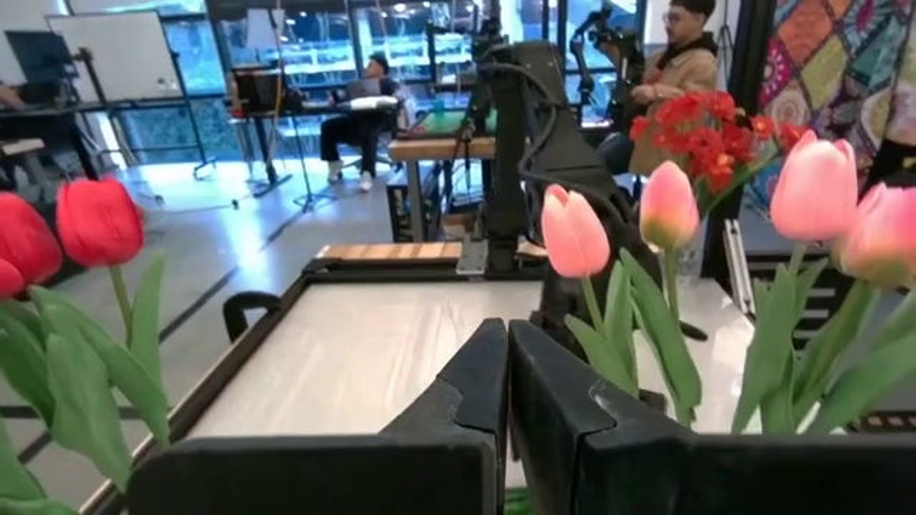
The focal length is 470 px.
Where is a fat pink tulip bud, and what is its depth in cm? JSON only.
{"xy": [577, 242], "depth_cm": 22.6}
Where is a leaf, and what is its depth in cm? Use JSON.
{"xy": [88, 421], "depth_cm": 21.7}
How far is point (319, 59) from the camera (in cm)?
381.2
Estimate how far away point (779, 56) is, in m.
2.85
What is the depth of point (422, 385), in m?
0.58
